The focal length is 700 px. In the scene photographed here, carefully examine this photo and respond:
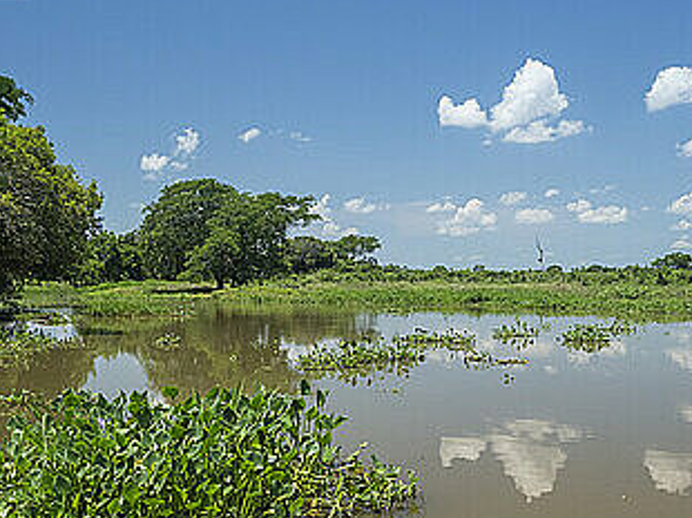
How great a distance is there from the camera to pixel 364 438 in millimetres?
9719

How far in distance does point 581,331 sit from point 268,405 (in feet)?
64.1

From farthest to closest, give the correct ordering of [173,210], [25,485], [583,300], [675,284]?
[173,210], [675,284], [583,300], [25,485]

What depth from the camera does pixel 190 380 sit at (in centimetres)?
1535

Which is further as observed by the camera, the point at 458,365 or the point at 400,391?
the point at 458,365

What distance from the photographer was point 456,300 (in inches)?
1861

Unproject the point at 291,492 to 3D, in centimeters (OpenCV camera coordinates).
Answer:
(-50, 218, 633)

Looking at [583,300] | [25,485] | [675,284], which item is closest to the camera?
[25,485]

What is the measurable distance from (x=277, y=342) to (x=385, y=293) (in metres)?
28.4

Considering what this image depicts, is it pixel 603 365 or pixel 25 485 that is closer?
pixel 25 485

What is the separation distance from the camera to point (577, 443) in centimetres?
939

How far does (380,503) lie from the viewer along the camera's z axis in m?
6.68

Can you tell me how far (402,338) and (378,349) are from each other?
13.7 feet

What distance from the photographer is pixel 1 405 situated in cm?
1181

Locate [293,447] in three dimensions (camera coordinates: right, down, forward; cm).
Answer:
(-53, 192, 694)

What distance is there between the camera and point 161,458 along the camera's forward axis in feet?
18.9

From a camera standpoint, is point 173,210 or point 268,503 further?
point 173,210

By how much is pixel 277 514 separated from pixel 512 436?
15.7ft

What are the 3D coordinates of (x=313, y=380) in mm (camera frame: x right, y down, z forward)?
(-684, 2662, 14942)

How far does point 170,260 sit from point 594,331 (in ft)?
169

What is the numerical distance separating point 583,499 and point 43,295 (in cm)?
5353

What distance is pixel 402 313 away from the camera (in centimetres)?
3898

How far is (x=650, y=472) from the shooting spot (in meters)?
8.03
